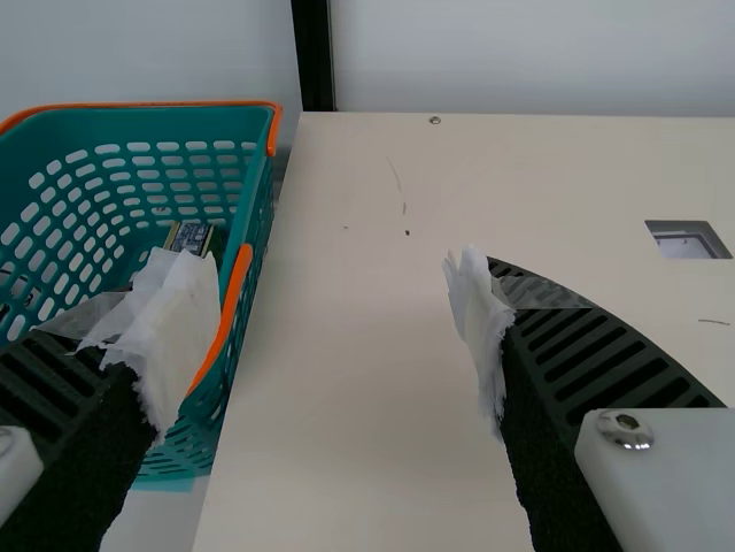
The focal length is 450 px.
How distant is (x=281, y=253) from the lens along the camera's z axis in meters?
0.414

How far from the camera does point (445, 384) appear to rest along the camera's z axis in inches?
12.90

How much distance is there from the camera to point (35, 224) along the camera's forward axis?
441 millimetres

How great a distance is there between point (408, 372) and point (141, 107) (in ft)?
1.360

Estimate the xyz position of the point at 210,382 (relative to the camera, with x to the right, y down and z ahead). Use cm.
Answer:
(-10.5, 7.6, 29.9)

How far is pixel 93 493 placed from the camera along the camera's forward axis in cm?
7.9

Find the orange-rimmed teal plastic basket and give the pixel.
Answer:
[206, 125]

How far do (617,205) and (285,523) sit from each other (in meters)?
0.417

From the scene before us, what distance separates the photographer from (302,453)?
0.975 feet

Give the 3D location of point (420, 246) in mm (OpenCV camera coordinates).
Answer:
(49, -20, 416)

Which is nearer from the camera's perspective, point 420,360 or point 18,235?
point 420,360

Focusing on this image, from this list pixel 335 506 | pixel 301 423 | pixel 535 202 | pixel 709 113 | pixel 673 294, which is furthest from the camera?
pixel 709 113

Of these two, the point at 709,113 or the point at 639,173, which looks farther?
the point at 709,113

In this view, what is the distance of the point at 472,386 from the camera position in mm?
326

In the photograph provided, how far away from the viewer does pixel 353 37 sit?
0.551 meters

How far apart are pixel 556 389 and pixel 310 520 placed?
0.795ft

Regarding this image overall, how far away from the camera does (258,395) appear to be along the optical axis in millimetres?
324

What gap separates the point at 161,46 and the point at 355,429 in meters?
0.537
